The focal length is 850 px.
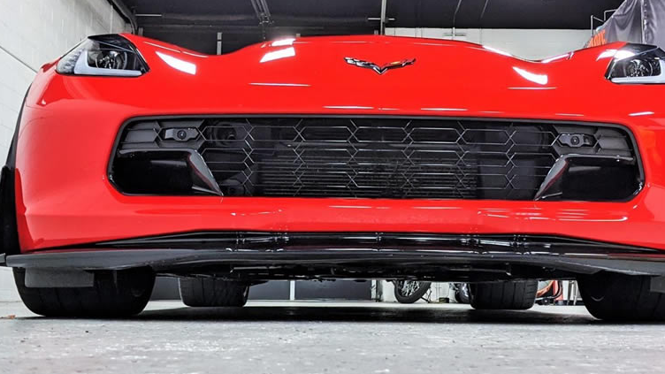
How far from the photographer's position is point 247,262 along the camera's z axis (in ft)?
6.80

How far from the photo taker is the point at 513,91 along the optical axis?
2.13m

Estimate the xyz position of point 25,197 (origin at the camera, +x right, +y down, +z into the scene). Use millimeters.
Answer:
(-767, 25, 2166)

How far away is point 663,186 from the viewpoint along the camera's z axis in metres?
2.08

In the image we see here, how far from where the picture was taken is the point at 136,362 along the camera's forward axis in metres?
1.13

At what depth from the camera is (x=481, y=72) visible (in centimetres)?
220

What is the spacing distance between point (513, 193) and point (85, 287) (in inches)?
46.4

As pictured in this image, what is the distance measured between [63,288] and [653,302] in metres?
1.64

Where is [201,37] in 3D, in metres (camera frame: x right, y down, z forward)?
(-2.21, -2.52, 14.31)

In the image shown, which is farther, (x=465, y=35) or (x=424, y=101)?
(x=465, y=35)

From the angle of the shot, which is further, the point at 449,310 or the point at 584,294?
the point at 449,310

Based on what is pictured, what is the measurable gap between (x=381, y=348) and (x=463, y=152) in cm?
93

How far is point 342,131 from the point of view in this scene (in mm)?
2177

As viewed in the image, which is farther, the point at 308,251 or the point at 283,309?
the point at 283,309

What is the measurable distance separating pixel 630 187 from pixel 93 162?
4.43 feet

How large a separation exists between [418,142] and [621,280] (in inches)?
29.9

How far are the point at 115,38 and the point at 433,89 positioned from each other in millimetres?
860

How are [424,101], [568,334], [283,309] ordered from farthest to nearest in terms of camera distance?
[283,309] → [424,101] → [568,334]

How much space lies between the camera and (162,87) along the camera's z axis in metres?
2.14

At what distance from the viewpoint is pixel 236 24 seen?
1398 centimetres

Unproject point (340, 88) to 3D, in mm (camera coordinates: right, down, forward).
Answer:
(22, -247, 2121)

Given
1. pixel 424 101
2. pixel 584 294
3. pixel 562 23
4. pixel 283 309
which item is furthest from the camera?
pixel 562 23

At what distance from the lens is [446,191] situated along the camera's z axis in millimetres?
2176
